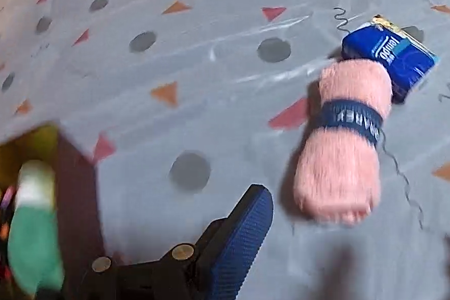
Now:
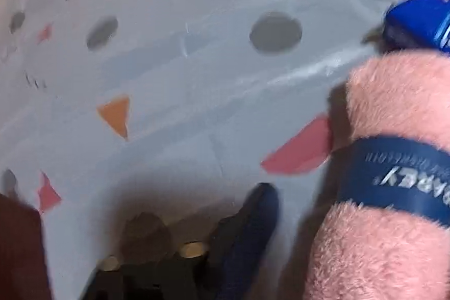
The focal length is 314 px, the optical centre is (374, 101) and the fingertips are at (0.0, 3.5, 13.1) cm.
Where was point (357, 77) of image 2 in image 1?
[325, 73]
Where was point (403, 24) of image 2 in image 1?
[353, 45]
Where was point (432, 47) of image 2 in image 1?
[370, 58]
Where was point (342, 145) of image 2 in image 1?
[315, 112]
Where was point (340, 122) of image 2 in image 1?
[314, 100]
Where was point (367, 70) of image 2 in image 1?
[331, 69]
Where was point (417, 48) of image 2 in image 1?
[360, 58]
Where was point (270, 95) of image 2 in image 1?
[272, 85]
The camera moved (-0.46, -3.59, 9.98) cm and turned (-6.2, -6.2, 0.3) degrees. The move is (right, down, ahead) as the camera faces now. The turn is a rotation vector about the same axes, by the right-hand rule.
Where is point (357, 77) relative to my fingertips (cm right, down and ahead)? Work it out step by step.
Same point in image 1: (325, 73)
Lens distortion: small
Without the rotation = (325, 73) rotated by (6.2, 6.2, -0.3) degrees = (359, 39)
Disparity in y = 39 - 77 = -38 px
Pixels from centre = 39 - 101 = -62 px
Depth = (focal length · move down - pixels from centre · move ahead) / disparity = (314 · (-3.59) - (-62) · 9.98) / (-38) = (-1127.26 - (-618.76)) / (-38) = -508.5 / (-38) = 13.4 cm
Right of the camera = (x - centre x) · depth / focal length = (357 - 374) · 13.4 / 314 = -0.7 cm
Down from the camera = (y - centre y) · depth / focal length = (77 - 101) · 13.4 / 314 = -1.0 cm
From the fingertips = (right, down, depth) - fingertips = (-0.7, -1.0, 13.4) - (0.0, 3.5, 13.1) = (-0.7, -4.5, 0.3) cm
Would the fingertips close on that exact spot? no
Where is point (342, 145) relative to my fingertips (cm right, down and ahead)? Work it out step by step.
Same point in image 1: (315, 112)
Lens distortion: small
Without the rotation = (315, 112) rotated by (6.2, 6.2, -0.3) degrees = (350, 78)
Disparity in y = 78 - 145 = -67 px
Pixels from centre = 78 - 101 = -23 px
Depth = (focal length · move down - pixels from centre · move ahead) / disparity = (314 · (-3.59) - (-23) · 9.98) / (-67) = (-1127.26 - (-229.54)) / (-67) = -897.72 / (-67) = 13.4 cm
Right of the camera = (x - centre x) · depth / focal length = (342 - 374) · 13.4 / 314 = -1.4 cm
Down from the camera = (y - centre y) · depth / focal length = (145 - 101) · 13.4 / 314 = 1.9 cm
From the fingertips = (right, down, depth) - fingertips = (-1.4, 1.9, 13.4) - (0.0, 3.5, 13.1) = (-1.4, -1.6, 0.3) cm
Would the fingertips close on that exact spot? maybe
